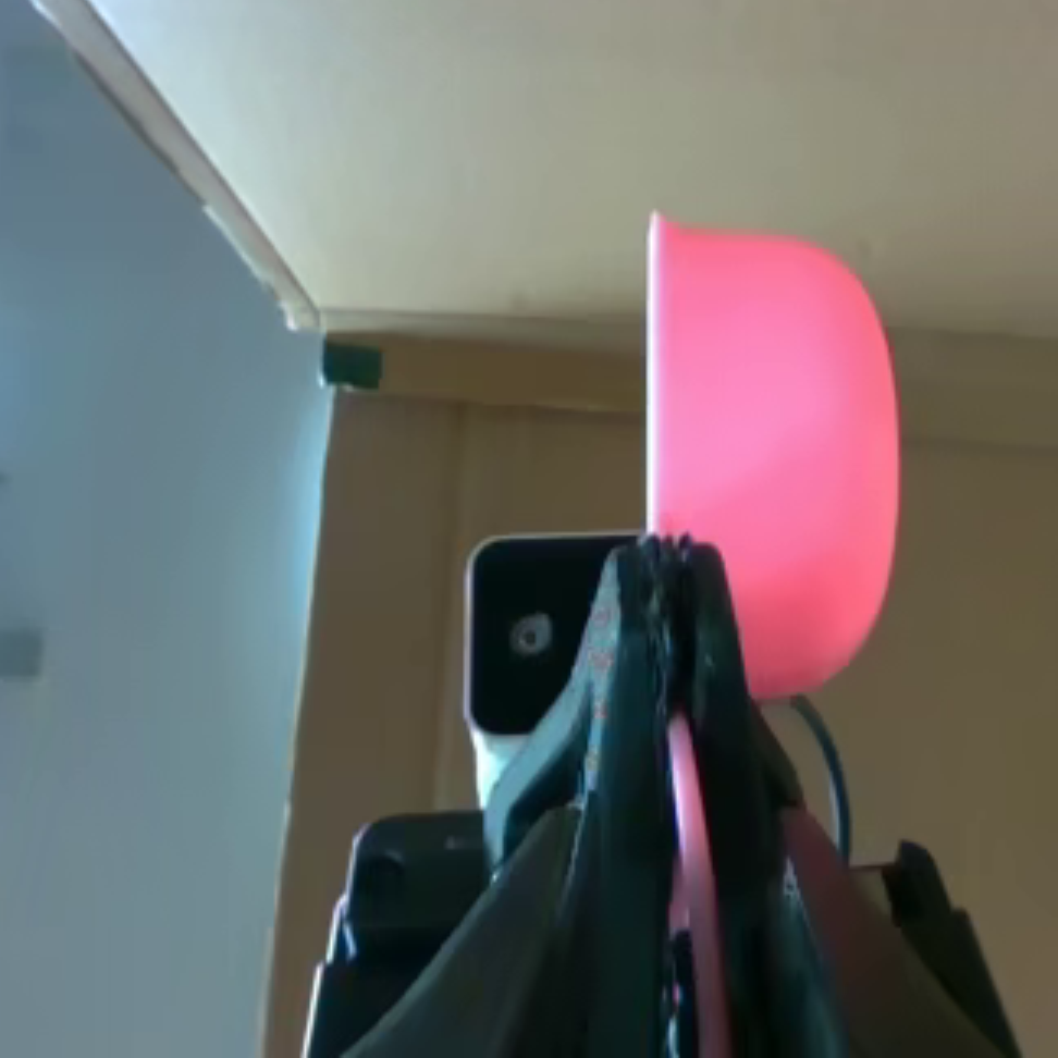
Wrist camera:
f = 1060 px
What's the range from the camera to the pink scoop located at x=769, y=344?
=> 0.149 m
What is the longest measurement of the pink scoop located at x=769, y=344?
=> 0.068 m
I'm curious how wide the pink scoop located at x=769, y=344 is.
=> 0.034 m
